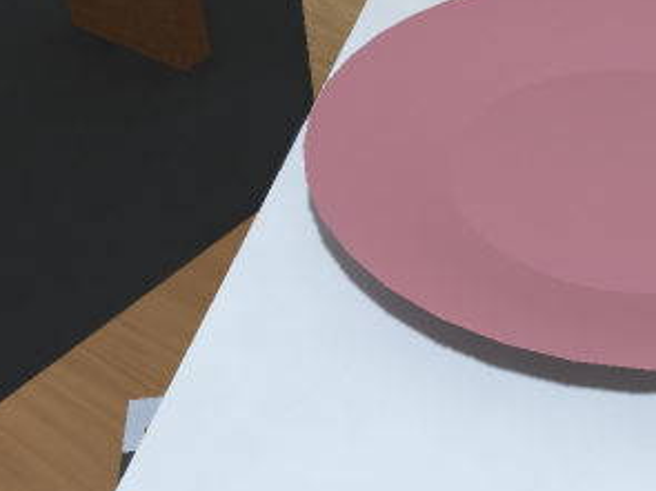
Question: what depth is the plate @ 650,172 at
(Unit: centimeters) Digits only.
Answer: 37.6

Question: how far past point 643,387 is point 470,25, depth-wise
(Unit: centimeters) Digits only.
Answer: 13.1

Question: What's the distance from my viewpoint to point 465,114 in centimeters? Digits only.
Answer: 41.2

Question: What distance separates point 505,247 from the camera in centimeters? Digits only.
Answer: 35.4

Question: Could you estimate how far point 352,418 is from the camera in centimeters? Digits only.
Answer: 31.2

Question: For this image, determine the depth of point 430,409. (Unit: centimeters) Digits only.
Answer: 31.1

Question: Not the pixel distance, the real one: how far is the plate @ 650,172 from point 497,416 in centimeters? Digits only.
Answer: 12.0

